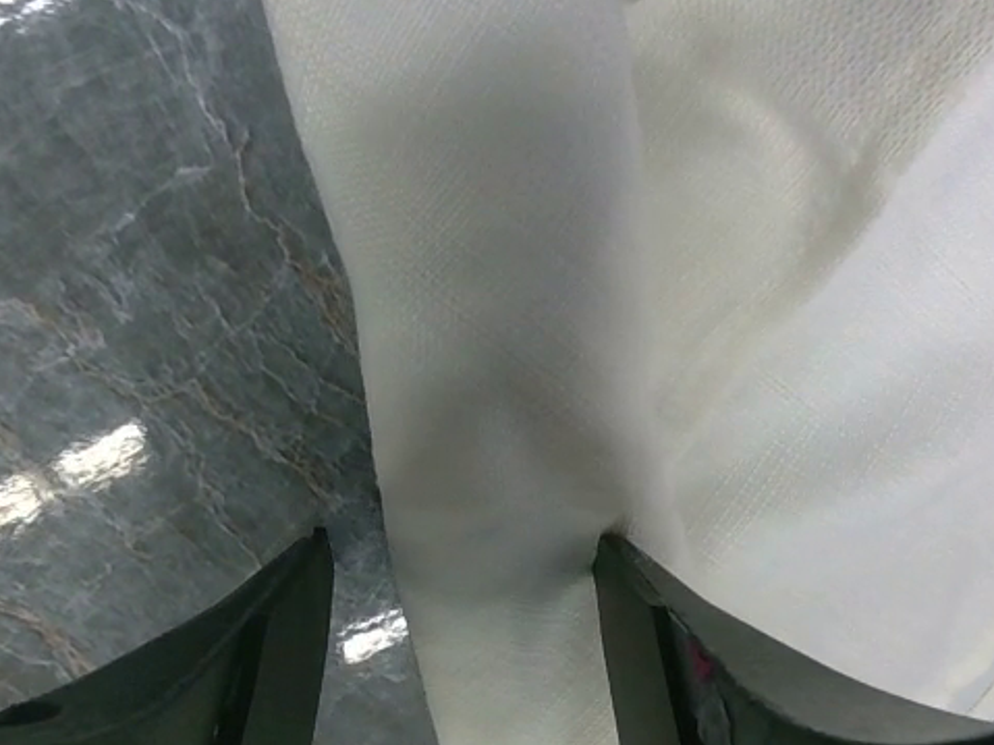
the cloth at pixel (741,260) L/R: Right
